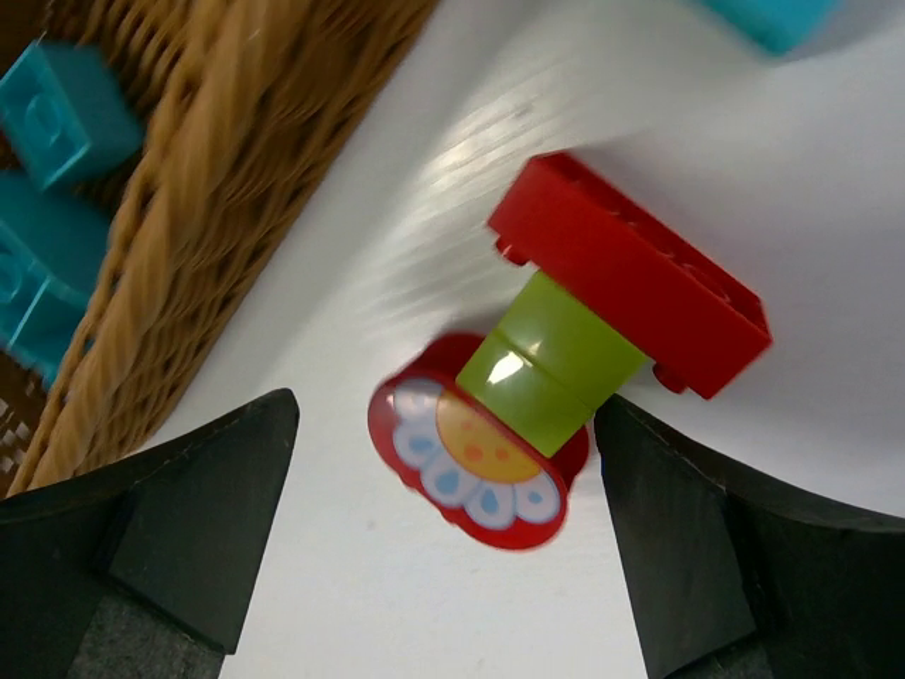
Seen from the camera, in which direction would pushing the red flower-shaped disc seen at (474, 460) sideways first bring it nearer to the long red brick seen at (637, 269): right or left? Format: JSON
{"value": "right"}
Suppose a robot labels objects in order along a horizontal pass, and the long red brick seen at (637, 269) gets a later label than the red flower-shaped disc seen at (474, 460). Did it start at the right or left? Format: JSON
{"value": "left"}
